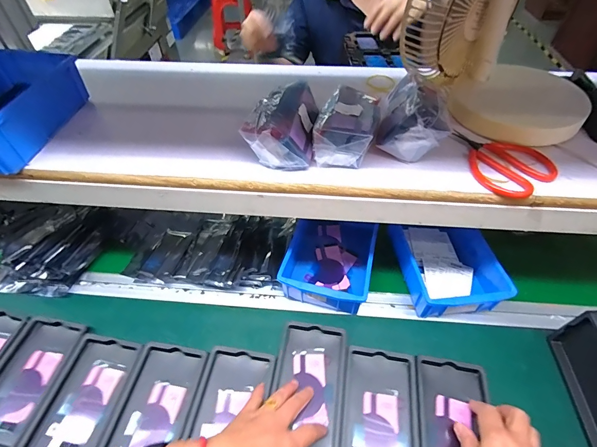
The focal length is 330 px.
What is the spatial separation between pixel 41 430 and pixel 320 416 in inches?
13.62

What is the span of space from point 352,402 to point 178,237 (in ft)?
1.28

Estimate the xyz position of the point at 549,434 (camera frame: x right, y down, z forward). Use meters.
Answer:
(0.319, 0.269, 0.417)

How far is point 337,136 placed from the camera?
360 mm

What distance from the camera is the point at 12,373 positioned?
1.494ft

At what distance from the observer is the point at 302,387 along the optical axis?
440mm

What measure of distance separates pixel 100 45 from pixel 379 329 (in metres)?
1.35

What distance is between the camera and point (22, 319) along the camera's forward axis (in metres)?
0.49

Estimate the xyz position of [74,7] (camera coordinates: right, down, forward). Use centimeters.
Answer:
(-83.1, -80.2, 121.9)

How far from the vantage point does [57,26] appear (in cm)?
119.1

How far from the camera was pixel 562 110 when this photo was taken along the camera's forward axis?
16.40 inches

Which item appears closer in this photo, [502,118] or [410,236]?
[502,118]

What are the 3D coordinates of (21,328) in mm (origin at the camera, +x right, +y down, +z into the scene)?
(-405, 153, 480)

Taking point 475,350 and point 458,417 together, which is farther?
point 475,350

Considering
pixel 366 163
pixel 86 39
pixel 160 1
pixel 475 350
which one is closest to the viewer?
pixel 366 163

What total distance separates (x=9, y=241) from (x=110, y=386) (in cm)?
38.0

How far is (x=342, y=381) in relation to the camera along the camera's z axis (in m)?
0.44

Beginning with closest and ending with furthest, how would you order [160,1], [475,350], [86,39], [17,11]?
[475,350] < [17,11] < [86,39] < [160,1]

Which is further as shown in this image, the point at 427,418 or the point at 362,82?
the point at 362,82

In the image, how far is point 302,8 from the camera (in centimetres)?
86.7

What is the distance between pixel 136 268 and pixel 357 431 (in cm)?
43.1

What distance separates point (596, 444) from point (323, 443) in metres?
0.33

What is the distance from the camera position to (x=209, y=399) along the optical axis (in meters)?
0.43
